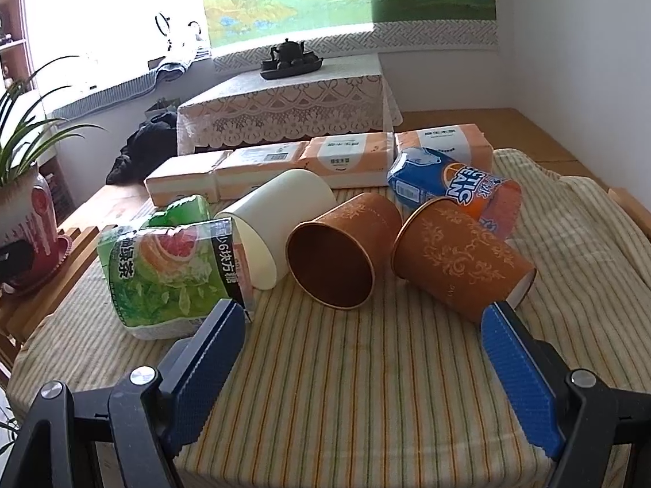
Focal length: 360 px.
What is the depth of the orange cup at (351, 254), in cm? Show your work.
Real span ≈ 6.7 cm
Edges: (329, 210), (371, 294)
Span in pixels = √((371 - 329)² + (294 - 210)²) = 94 px
Depth = focal length × real span / span in pixels = 360 × 6.7 / 94 = 25.7 cm
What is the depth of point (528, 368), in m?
0.08
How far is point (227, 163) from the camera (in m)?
0.43
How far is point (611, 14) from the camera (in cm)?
74.9
